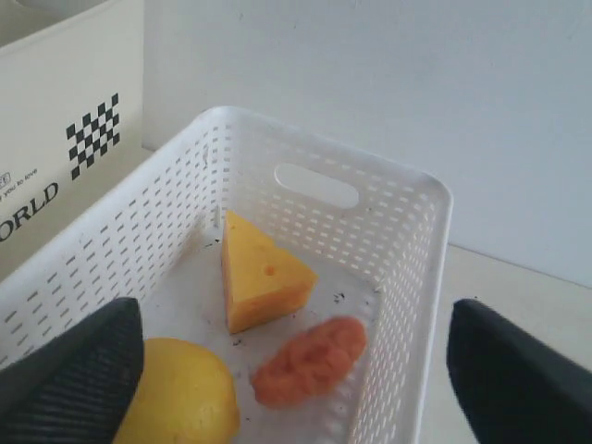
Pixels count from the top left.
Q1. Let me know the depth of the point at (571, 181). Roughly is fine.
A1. Approximately 0.29 m.

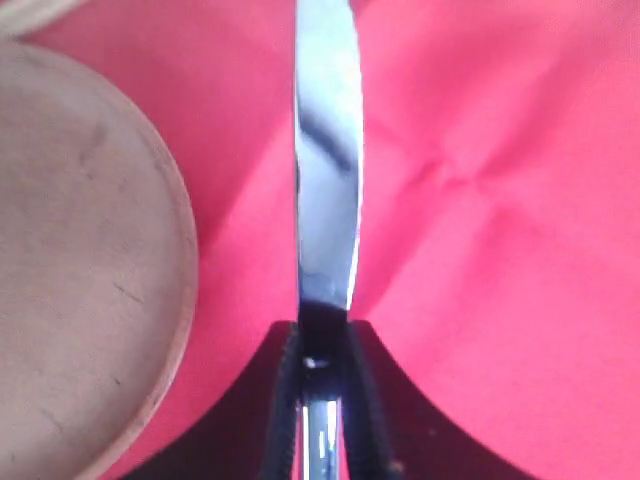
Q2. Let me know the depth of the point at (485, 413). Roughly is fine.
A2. Approximately 0.16 m.

